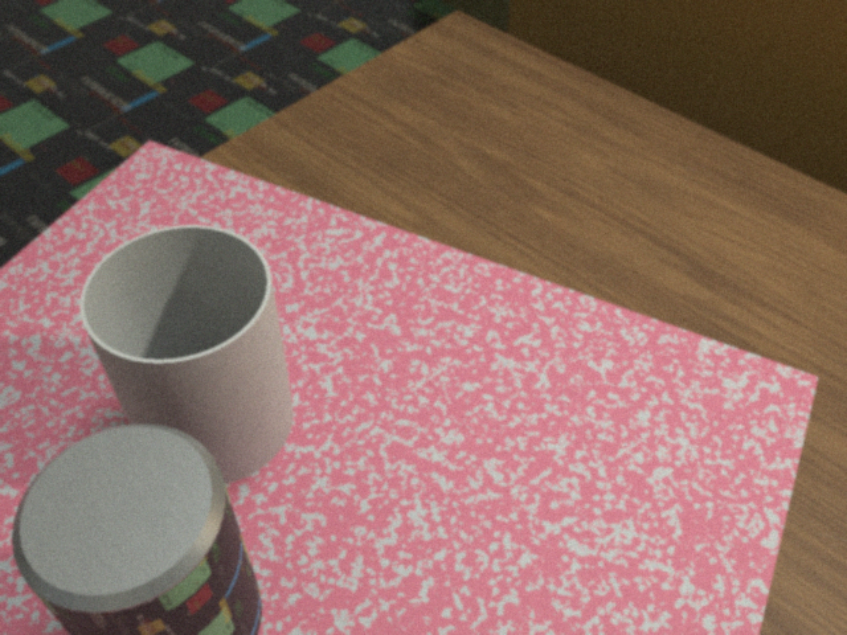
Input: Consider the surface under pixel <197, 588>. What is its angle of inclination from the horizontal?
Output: 90 degrees.
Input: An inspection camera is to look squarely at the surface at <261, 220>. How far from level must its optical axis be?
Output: 90 degrees.
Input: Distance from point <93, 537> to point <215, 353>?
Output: 9 centimeters.
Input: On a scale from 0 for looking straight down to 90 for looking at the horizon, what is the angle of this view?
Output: 41 degrees.
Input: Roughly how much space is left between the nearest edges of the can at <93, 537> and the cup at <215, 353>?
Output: 3 centimeters.
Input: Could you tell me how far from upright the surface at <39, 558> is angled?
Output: 90 degrees.
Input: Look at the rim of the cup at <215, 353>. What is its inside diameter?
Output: 8 centimeters.
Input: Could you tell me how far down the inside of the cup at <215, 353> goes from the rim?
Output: 10 centimeters.
